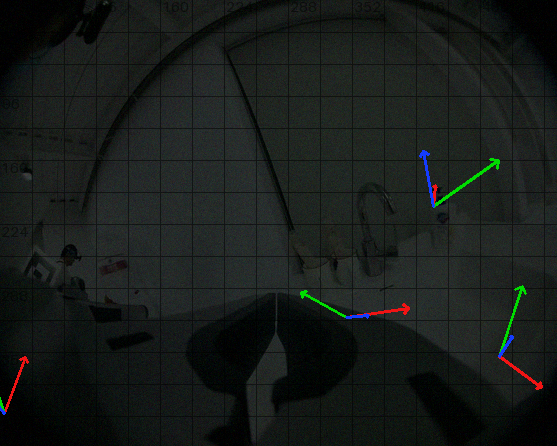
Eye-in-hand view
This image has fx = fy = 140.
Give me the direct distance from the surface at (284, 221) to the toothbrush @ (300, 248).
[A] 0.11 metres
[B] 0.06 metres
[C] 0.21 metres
C

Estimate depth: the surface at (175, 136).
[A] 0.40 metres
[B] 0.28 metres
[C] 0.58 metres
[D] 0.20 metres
C

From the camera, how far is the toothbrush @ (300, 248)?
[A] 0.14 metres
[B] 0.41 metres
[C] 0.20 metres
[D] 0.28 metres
B

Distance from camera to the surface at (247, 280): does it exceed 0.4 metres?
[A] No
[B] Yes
B

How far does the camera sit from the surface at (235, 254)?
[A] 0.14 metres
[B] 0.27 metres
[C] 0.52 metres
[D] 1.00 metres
C

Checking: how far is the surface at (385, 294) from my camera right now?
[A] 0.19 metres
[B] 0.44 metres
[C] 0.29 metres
C

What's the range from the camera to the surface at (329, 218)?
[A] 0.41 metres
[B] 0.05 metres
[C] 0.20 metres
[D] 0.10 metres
A

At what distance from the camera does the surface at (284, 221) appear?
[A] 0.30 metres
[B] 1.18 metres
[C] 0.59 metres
C

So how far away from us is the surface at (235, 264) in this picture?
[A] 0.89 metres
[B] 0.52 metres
B

